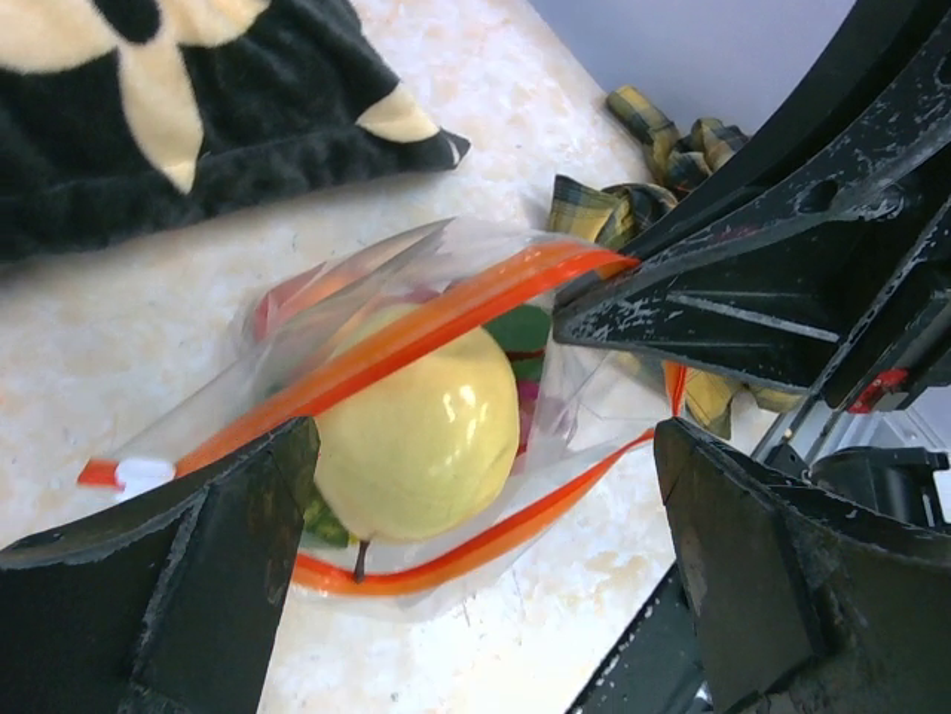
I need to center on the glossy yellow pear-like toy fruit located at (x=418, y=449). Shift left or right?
Left.
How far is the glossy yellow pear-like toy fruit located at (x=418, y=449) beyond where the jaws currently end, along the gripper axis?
1.3 cm.
